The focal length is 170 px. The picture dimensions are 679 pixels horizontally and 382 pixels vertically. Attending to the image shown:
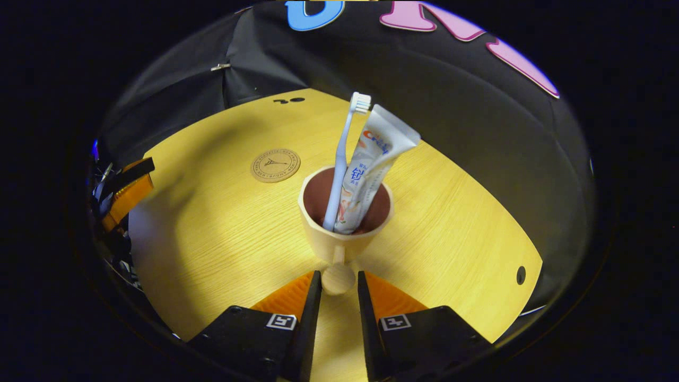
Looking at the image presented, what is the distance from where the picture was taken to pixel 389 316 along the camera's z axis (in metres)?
0.064

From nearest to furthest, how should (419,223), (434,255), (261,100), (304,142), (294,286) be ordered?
(294,286)
(434,255)
(419,223)
(304,142)
(261,100)

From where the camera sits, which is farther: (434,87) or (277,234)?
(434,87)

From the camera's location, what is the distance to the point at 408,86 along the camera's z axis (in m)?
0.284

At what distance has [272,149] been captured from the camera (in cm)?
31.6

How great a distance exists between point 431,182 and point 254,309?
1.073 feet

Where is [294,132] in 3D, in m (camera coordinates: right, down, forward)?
(-0.105, -0.165, 0.359)

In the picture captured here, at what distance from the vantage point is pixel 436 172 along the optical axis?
1.004 ft

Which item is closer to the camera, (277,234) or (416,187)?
(277,234)

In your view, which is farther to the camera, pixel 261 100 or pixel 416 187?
pixel 261 100

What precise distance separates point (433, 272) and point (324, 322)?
0.157 metres

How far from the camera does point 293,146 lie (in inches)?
12.82

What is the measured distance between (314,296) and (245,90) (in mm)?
1005

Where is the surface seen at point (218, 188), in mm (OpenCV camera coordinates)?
(-214, -15, 246)

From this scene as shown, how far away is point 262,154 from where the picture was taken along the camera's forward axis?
12.01 inches

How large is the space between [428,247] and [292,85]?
81.6 centimetres

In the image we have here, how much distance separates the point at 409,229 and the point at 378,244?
0.175ft

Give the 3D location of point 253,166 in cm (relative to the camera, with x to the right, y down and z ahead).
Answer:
(-15.9, -6.1, 28.2)

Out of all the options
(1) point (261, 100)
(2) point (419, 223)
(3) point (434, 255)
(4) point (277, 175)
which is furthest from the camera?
(1) point (261, 100)

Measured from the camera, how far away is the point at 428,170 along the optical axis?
30.9 cm

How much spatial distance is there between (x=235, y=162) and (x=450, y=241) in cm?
41.4

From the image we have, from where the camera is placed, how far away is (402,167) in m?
0.305

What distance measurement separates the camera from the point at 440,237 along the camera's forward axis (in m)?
0.218
